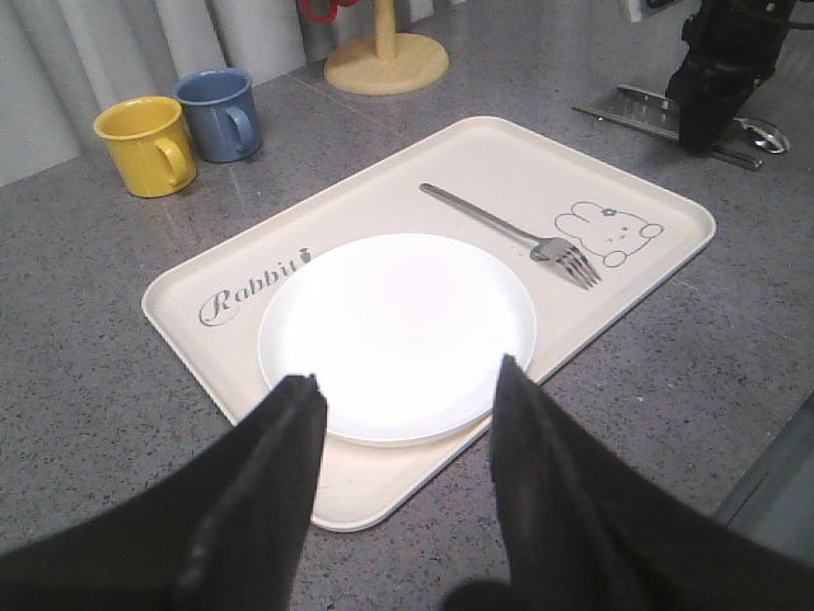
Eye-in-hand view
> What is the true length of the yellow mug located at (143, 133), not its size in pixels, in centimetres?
Approximately 9.2 cm
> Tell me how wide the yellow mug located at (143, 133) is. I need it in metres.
Approximately 0.063 m
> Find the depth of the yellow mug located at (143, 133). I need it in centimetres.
Approximately 58.3 cm
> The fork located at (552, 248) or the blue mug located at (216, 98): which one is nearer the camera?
The fork
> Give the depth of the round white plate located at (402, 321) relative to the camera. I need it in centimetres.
Approximately 43.3 cm
